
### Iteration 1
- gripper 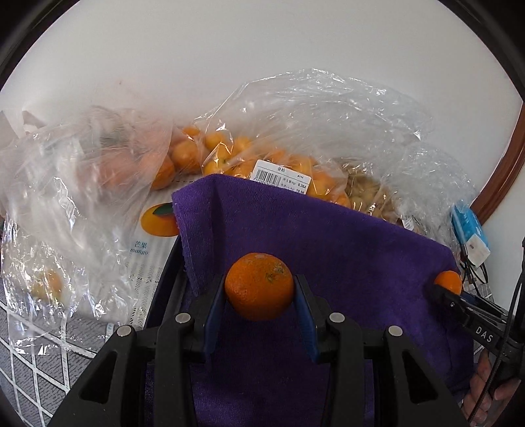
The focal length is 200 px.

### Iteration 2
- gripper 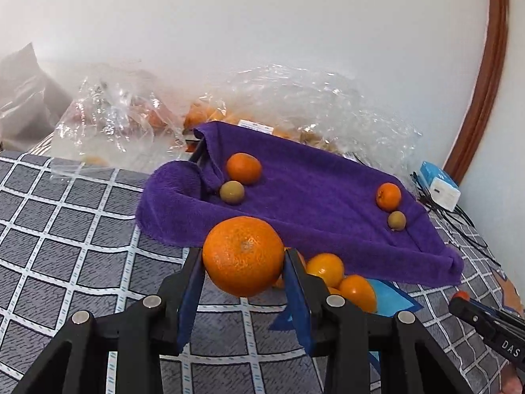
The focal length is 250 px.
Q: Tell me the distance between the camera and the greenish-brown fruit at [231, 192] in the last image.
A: 236 millimetres
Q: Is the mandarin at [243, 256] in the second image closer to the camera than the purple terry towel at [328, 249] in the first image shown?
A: yep
